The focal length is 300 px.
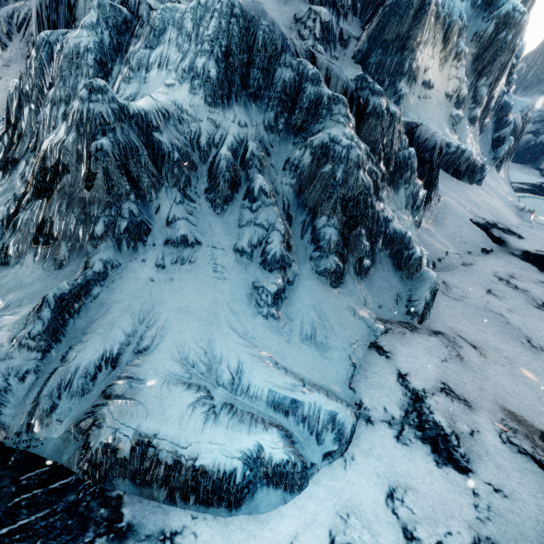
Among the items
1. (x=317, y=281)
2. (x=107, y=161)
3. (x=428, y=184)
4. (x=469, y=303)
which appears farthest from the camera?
(x=428, y=184)

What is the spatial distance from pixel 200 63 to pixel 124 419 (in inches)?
257

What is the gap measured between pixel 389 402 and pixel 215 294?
321cm

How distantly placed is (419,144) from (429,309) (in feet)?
20.8

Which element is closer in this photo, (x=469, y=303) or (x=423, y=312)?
(x=423, y=312)

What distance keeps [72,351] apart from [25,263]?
197cm

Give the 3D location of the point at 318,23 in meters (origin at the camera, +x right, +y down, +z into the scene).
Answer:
(2.16, -11.52, 13.68)

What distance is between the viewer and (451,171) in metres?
14.5

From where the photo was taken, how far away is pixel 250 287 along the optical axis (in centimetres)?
505

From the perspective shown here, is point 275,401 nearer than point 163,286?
Yes

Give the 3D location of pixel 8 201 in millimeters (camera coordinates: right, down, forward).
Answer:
(-4527, -1212, 5028)

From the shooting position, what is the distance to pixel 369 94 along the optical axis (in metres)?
7.91

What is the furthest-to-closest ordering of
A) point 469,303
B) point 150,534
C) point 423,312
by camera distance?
point 469,303 → point 423,312 → point 150,534

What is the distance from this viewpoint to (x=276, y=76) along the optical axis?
6.56m

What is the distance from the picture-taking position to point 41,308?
3.76 m

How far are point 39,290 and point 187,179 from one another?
9.65 ft

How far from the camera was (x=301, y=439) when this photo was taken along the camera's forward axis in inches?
152

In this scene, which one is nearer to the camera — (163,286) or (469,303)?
(163,286)

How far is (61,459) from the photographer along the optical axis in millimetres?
3283

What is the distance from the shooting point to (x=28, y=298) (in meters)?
4.30

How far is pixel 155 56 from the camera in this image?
633 centimetres

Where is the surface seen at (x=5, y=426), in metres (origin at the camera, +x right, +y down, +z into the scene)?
(-2.97, 1.73, 3.27)

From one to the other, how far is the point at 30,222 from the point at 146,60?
430cm
